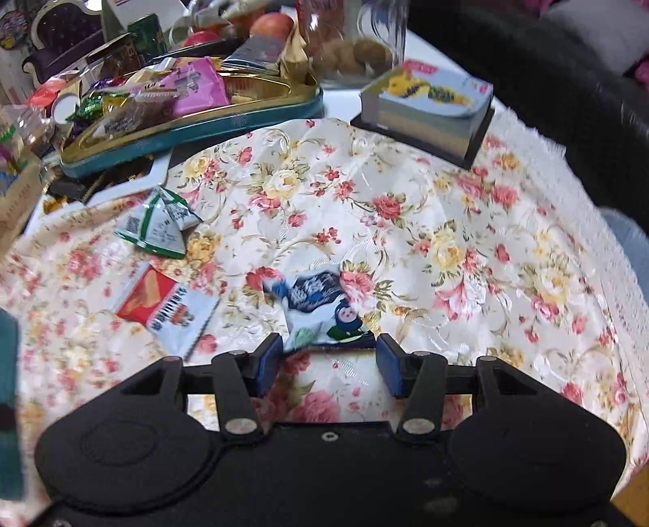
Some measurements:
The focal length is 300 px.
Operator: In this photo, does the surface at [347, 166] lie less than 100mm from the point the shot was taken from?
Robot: no
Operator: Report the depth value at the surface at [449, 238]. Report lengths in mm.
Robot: Around 204mm.
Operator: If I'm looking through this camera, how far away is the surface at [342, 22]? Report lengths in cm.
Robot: The surface at [342, 22] sits about 26.1cm away.
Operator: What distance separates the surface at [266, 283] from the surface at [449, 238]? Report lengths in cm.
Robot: Just about 12.9cm.
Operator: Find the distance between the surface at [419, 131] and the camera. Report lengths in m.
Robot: Close to 0.254m.
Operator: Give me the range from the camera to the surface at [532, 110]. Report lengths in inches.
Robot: 20.4in or so.
